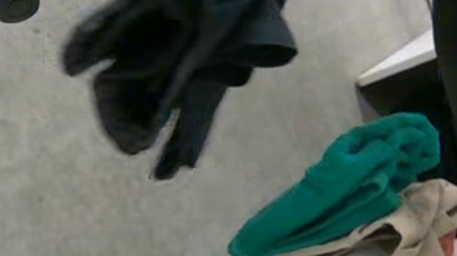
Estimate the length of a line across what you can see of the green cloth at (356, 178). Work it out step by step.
Real span ≈ 23.2 cm
Edges: (232, 240), (437, 138)
Span in pixels = √((437 − 232)² + (240 − 138)²) = 229 px
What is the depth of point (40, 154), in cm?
80.8
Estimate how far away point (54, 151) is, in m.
0.827
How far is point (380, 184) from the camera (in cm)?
53.7
